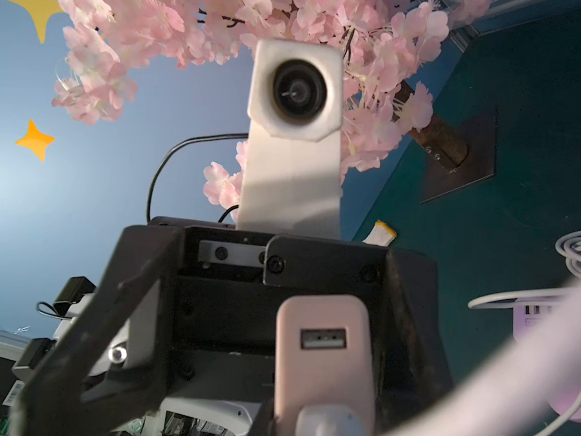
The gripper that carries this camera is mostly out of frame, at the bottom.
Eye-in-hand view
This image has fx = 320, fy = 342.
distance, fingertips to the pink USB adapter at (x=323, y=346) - 0.9 inches.
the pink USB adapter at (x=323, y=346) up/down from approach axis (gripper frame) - Up by 0.9 inches.
